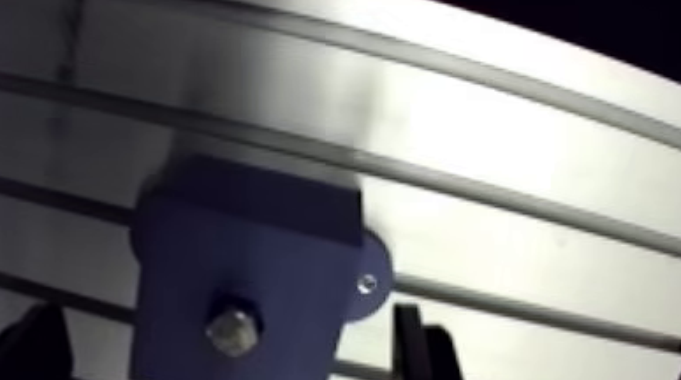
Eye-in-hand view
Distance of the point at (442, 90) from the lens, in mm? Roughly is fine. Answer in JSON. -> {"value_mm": 279}
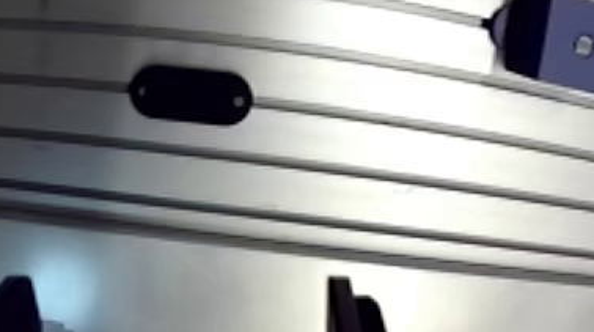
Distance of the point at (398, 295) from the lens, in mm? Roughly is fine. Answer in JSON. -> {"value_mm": 553}
